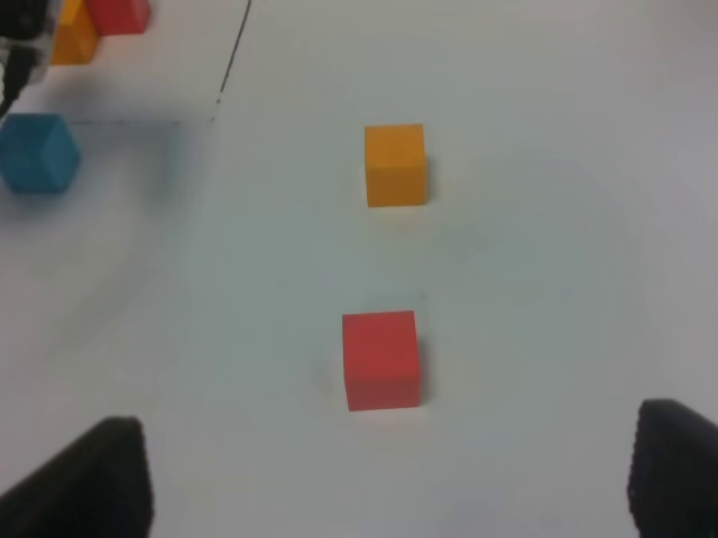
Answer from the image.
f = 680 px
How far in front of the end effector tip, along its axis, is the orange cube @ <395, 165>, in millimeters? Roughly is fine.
320 millimeters

